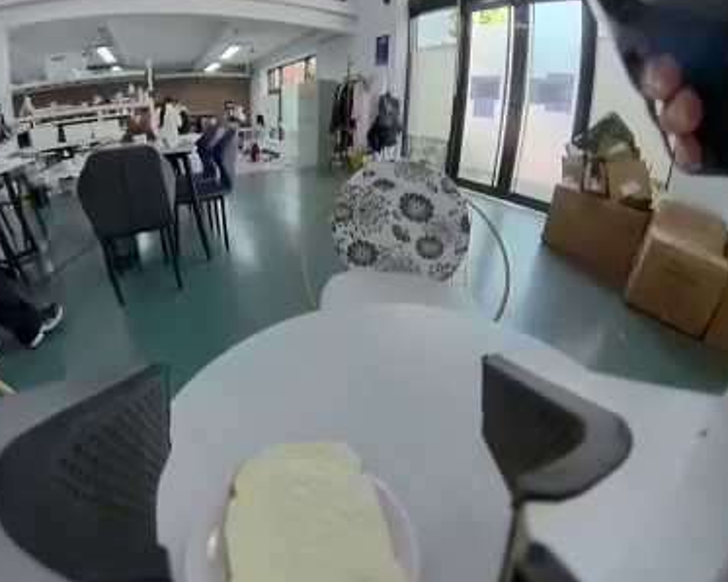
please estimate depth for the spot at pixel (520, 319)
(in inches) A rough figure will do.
Around 62 inches.
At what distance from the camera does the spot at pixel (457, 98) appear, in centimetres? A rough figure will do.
Around 323 centimetres.
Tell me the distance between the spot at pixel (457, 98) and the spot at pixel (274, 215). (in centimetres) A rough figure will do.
Around 281 centimetres.
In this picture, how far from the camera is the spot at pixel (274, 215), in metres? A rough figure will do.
Around 2.54 metres.
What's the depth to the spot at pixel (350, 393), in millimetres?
Around 323 millimetres.
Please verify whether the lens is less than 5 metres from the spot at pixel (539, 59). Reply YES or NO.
YES.
